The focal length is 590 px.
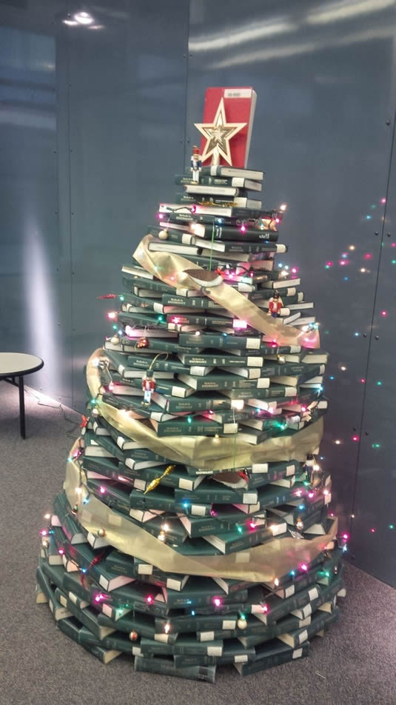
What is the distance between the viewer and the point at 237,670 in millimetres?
1904

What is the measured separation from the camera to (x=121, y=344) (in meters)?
2.05

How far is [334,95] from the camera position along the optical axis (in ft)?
7.46

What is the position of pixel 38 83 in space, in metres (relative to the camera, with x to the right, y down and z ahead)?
(-1.03, -1.75, 3.82)

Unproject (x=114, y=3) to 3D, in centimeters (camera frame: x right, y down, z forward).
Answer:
(-45, -189, 319)

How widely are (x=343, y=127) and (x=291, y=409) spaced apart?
113 cm

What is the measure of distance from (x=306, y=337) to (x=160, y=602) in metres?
0.97

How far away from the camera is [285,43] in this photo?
94.5 inches

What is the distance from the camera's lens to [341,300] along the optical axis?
2379mm

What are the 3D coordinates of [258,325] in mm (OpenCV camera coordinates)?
(190, -85, 1843)

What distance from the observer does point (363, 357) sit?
234 cm

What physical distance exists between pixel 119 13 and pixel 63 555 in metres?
2.77

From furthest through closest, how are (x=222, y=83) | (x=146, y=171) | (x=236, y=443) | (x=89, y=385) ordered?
(x=146, y=171)
(x=222, y=83)
(x=89, y=385)
(x=236, y=443)

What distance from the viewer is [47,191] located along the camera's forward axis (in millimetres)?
3955

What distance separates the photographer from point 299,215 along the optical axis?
2477 millimetres

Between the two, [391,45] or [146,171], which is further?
[146,171]

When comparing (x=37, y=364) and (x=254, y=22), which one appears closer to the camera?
(x=254, y=22)

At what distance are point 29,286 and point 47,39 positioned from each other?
5.39 ft

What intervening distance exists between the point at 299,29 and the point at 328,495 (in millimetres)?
1806

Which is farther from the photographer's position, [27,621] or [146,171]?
[146,171]

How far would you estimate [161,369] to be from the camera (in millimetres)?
1848

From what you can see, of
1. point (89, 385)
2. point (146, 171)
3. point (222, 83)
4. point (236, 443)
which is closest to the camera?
point (236, 443)

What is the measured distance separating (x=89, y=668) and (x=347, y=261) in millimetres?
1725
